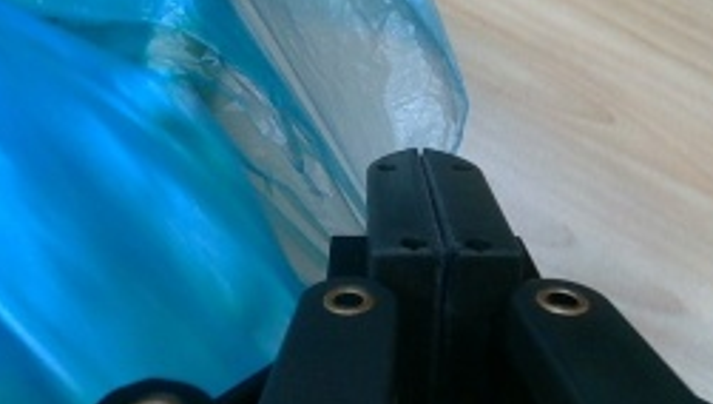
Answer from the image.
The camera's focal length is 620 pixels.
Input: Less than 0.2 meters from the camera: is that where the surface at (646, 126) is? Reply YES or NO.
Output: NO
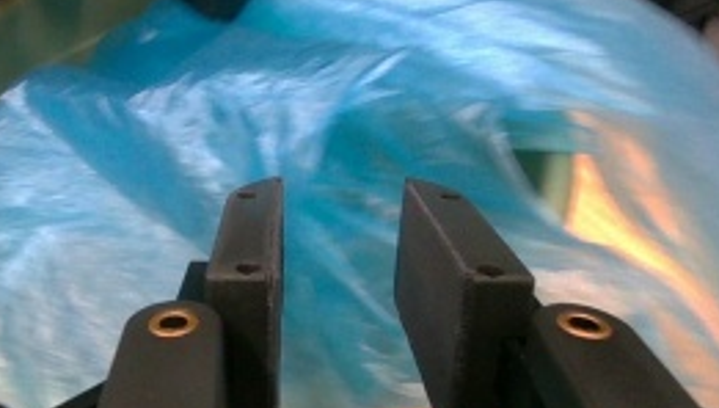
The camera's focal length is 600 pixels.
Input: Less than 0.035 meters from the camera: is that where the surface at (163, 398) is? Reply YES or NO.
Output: NO
